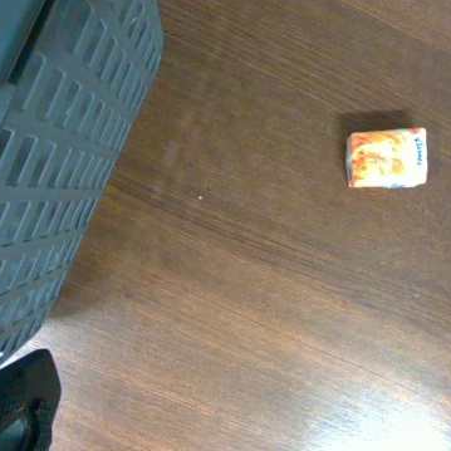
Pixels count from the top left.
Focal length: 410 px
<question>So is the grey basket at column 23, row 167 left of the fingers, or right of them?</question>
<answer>It's left for the grey basket at column 23, row 167.</answer>
